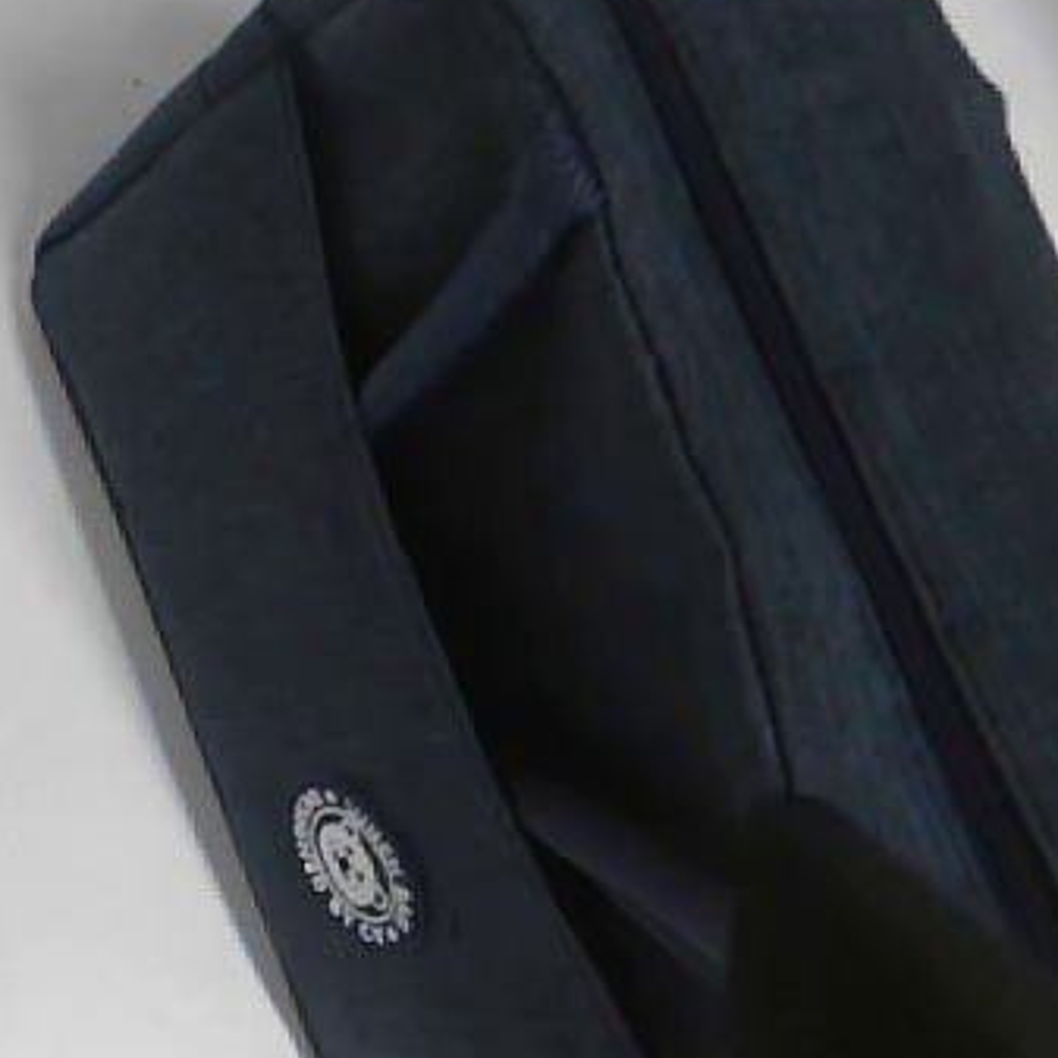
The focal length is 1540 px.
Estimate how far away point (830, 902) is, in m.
0.101
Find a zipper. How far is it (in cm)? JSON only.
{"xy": [1025, 883], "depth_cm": 23.8}
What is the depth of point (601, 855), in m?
0.254
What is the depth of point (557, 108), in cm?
22.3
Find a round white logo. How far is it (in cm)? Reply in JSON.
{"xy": [346, 852], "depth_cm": 33.0}
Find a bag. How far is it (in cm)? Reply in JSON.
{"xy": [459, 419], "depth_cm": 25.7}
